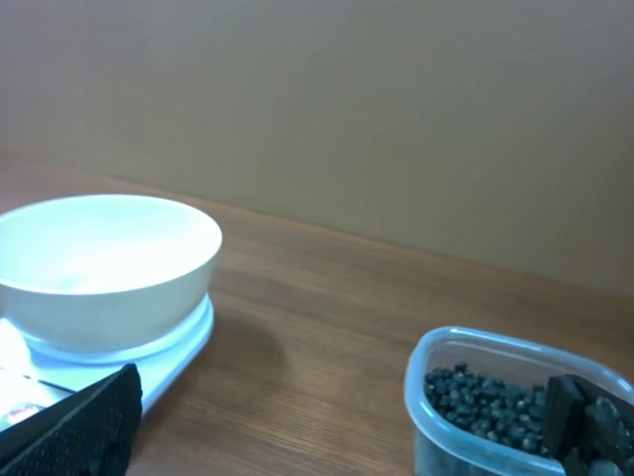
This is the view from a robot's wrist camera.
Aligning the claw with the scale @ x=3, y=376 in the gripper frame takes 24.0 centimetres left and 13.7 centimetres down.
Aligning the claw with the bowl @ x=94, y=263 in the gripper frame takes 23.3 centimetres left and 11.0 centimetres down.
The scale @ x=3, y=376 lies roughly 31.6 centimetres from the fingertips.
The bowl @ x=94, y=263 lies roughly 37.1 centimetres from the fingertips.
